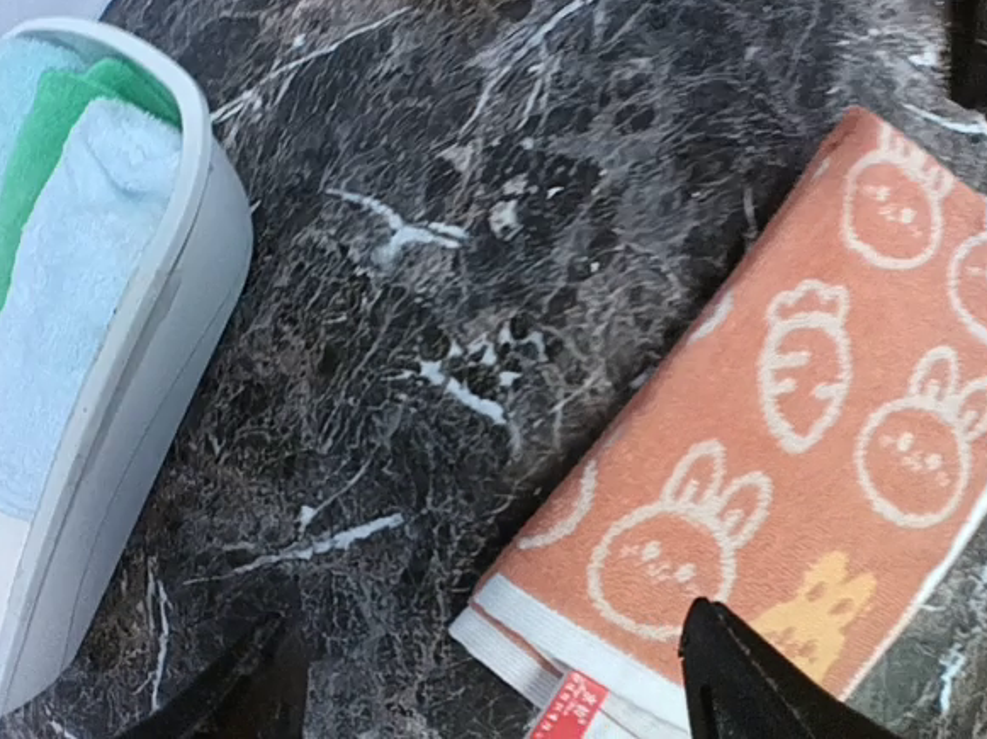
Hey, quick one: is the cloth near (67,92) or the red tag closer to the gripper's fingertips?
The red tag.
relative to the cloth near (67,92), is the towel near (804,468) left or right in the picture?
Right.
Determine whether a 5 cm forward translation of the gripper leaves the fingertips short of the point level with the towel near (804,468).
Yes.
